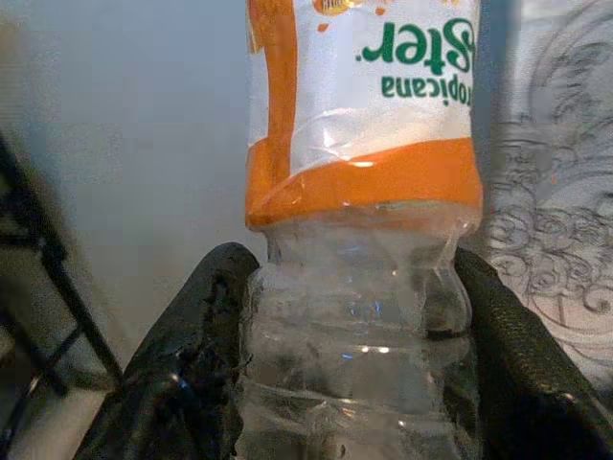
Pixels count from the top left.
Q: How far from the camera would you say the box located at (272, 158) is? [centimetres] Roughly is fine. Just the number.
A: no box visible
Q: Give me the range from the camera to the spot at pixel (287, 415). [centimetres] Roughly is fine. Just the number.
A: 7
